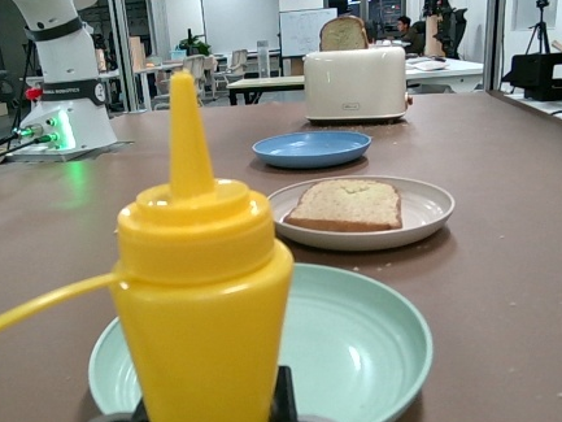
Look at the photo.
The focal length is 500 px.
Relative to the camera, the spot at 471,281 sits at a depth of 406mm.
distance from the spot at 347,351 to the spot at 59,413 is roughly 172mm
By my estimate, the spot at 347,351 is 312mm from the camera.
